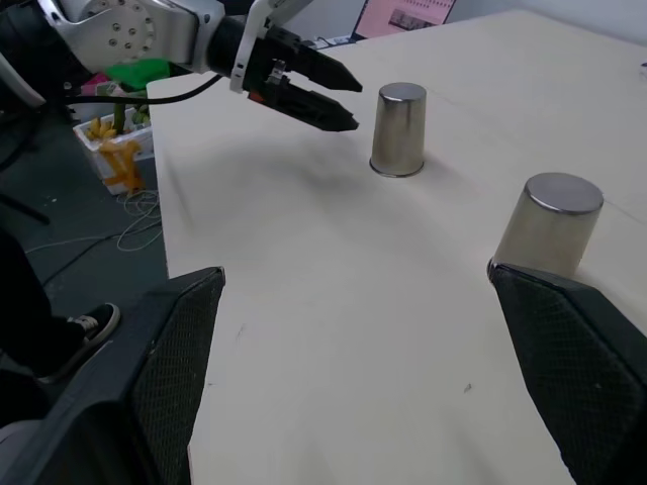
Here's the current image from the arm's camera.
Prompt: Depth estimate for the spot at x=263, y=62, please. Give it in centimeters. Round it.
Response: 33

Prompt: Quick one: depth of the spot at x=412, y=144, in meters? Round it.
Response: 0.39

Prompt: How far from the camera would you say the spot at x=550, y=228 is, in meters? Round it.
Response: 0.24

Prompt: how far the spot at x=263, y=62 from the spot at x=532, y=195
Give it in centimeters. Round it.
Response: 23

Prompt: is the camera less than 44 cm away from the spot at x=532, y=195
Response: Yep.

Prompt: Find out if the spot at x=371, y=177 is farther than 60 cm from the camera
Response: Nope.

